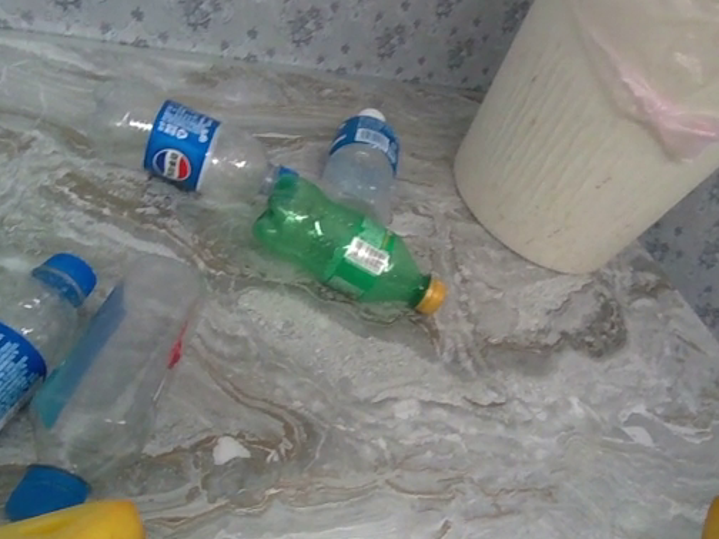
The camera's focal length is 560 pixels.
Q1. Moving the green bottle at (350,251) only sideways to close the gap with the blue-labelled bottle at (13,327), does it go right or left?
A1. left

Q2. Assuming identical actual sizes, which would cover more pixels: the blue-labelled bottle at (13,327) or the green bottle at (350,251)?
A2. the blue-labelled bottle

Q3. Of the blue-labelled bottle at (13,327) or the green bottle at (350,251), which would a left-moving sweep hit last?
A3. the blue-labelled bottle

